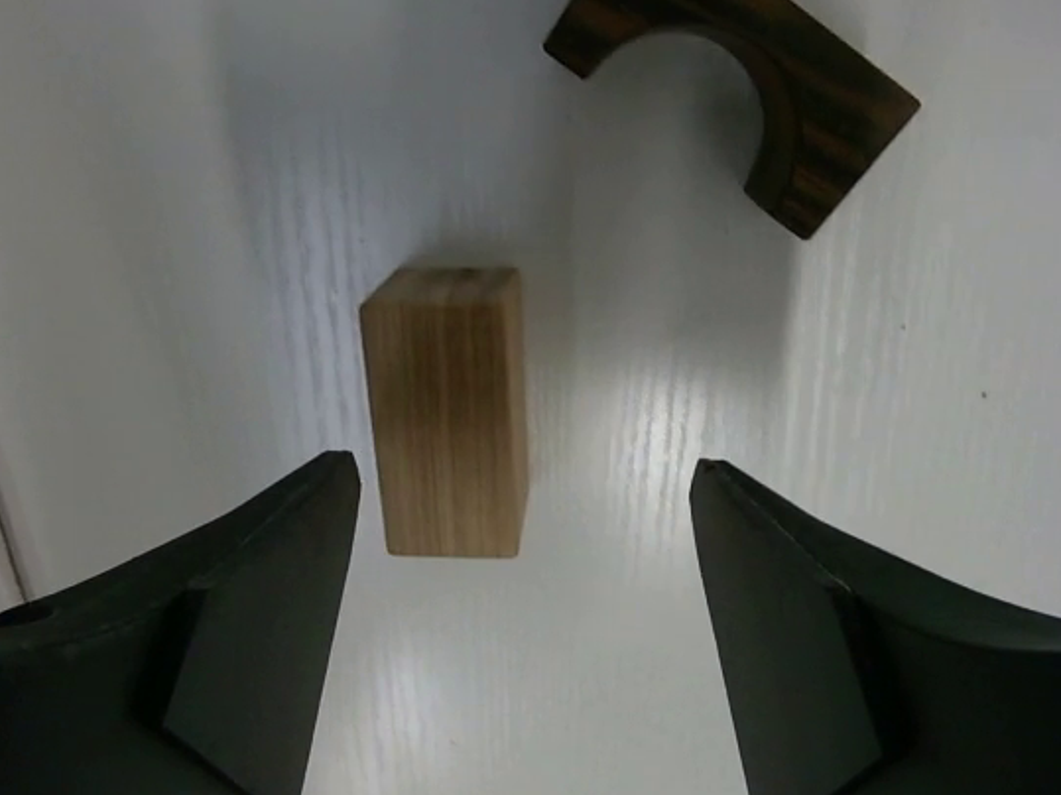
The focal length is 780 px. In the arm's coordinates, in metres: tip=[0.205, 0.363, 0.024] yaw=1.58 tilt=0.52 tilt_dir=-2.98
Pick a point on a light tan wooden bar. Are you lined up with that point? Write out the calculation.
Light tan wooden bar: pixel (447, 408)
Spot straight below the gripper: (523, 451)
Offset right in the picture: about -0.015 m
Offset up in the picture: about 0.010 m
Picture right, in the arm's axes = (cos(yaw), sin(yaw)) = (cos(1.58), sin(1.58)) = (-0.009, 1.000)
Picture up, in the arm's axes = (-sin(yaw), cos(yaw)) = (-1.000, -0.009)
Move = offset right * picture right + offset up * picture up = -0.015 * (-0.009, 1.000) + 0.010 * (-1.000, -0.009) = (-0.010, -0.015) m
New position = tip + move = (0.205, 0.363) + (-0.010, -0.015) = (0.195, 0.348) m
Distance to move = sqrt((-0.010)^2 + (-0.015)^2) = 0.018 m
Lined up (within 0.02 m)? 0.018 < 0.02, so yes
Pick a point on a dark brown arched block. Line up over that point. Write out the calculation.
Dark brown arched block: pixel (754, 54)
Spot straight below the gripper: (523, 451)
Offset right in the picture: about 0.041 m
Offset up in the picture: about 0.076 m
Picture right, in the arm's axes = (cos(yaw), sin(yaw)) = (cos(1.58), sin(1.58)) = (-0.009, 1.000)
Picture up, in the arm's axes = (-sin(yaw), cos(yaw)) = (-1.000, -0.009)
Move = offset right * picture right + offset up * picture up = 0.041 * (-0.009, 1.000) + 0.076 * (-1.000, -0.009) = (-0.076, 0.040) m
New position = tip + move = (0.205, 0.363) + (-0.076, 0.040) = (0.129, 0.403) m
Distance to move = sqrt((-0.076)^2 + 0.040^2) = 0.086 m
Lined up to begin with (within 0.02 m)? 0.086 >= 0.02, so no
